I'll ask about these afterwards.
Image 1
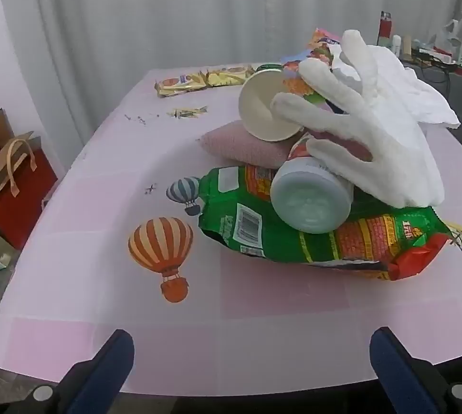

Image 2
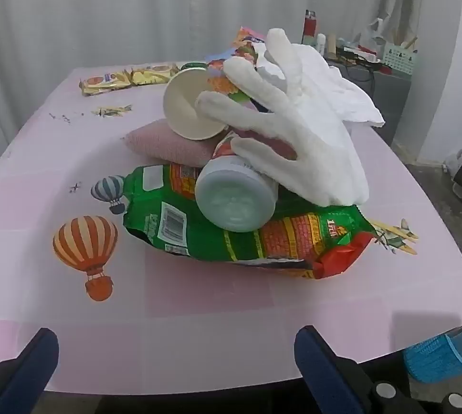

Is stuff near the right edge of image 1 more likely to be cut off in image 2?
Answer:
no
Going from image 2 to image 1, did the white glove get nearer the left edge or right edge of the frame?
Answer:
right edge
